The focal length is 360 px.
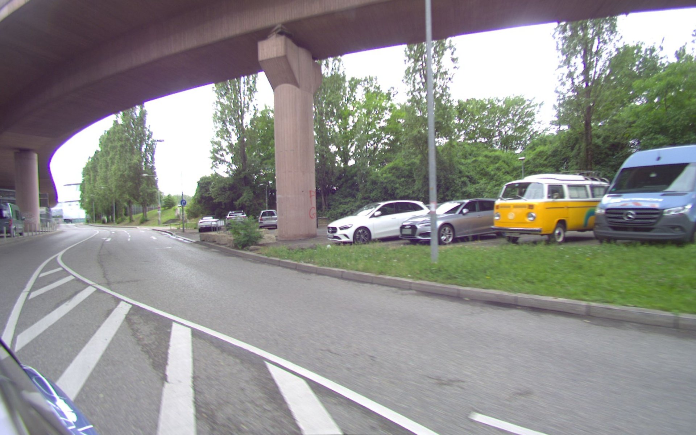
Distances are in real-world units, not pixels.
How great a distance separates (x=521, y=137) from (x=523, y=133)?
547 mm

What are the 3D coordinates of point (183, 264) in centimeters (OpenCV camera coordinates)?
(-507, 150, 1150)

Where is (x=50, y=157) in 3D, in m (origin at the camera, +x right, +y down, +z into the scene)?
(-48.09, -9.38, 59.46)

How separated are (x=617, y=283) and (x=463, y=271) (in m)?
2.54

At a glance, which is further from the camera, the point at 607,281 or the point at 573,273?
the point at 573,273

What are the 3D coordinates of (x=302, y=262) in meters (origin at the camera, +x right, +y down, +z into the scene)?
(-1.17, 1.33, 10.65)

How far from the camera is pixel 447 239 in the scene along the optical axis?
11.6 metres

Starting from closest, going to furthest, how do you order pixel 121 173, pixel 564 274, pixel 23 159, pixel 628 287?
pixel 628 287 < pixel 564 274 < pixel 23 159 < pixel 121 173

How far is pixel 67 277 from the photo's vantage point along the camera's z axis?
913 centimetres

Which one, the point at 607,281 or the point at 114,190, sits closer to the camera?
the point at 607,281

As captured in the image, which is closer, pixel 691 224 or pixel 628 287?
pixel 628 287

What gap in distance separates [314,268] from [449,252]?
366 cm

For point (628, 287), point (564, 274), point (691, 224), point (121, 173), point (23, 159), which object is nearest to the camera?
point (628, 287)

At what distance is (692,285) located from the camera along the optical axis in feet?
18.5

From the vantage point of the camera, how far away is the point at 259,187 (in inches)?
1691

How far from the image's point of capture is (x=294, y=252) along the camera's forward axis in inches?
468

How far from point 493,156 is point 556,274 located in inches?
1119

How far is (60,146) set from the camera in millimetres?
51063

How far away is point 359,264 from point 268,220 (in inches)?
774

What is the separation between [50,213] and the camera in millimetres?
57934

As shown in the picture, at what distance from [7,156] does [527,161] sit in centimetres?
5892

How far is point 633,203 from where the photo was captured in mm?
8429

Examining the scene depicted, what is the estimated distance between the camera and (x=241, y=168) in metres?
45.6
